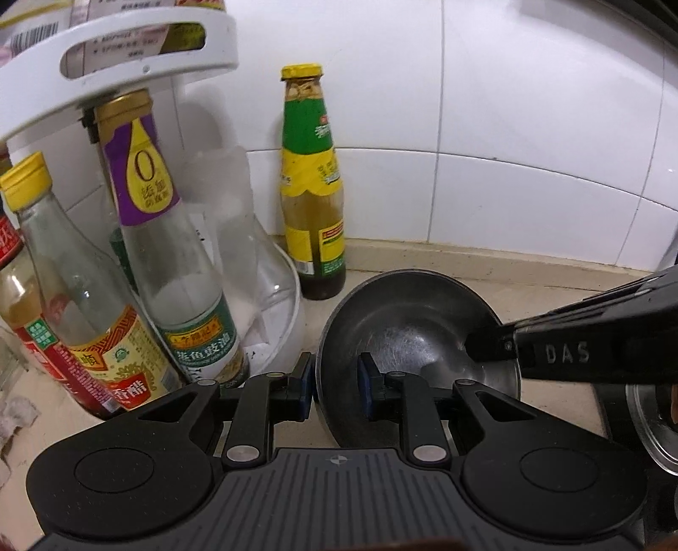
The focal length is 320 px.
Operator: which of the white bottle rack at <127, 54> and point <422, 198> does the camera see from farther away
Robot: point <422, 198>
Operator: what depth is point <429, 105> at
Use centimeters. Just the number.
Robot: 29.4
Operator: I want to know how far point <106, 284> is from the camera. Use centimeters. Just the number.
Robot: 15.3
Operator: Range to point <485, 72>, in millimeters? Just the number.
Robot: 254
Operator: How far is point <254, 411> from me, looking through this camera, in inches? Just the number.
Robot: 3.1
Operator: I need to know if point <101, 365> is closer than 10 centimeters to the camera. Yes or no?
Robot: No
